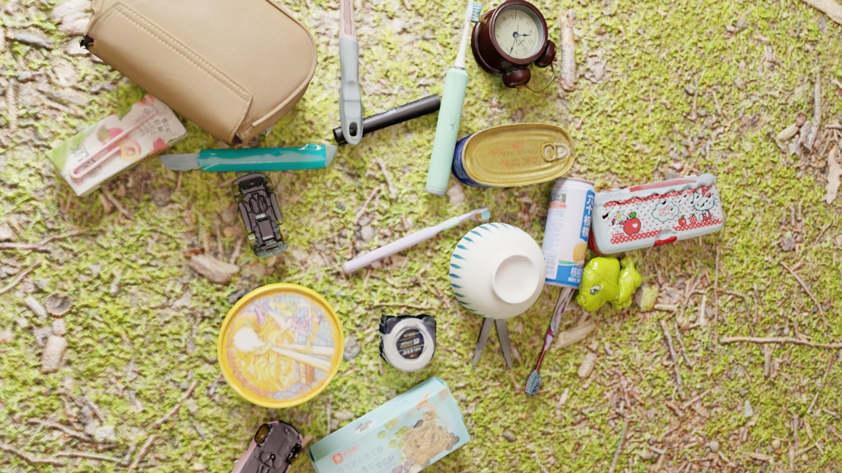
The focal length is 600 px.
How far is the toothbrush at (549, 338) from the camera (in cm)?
77.6
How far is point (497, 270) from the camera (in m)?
0.68
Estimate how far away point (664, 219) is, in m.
0.78
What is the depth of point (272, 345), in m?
0.57
